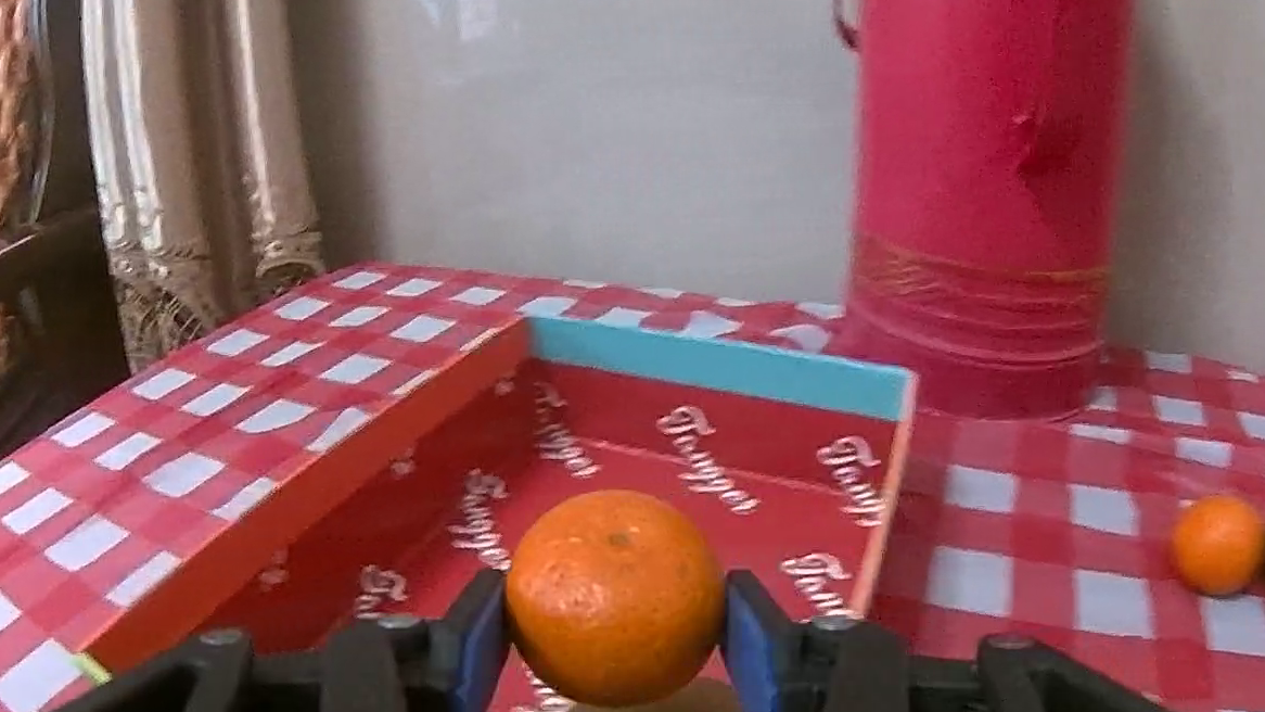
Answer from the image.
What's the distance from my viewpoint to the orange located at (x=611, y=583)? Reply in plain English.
Estimated at 11.9 centimeters.
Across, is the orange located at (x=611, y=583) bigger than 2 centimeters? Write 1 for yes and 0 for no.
1
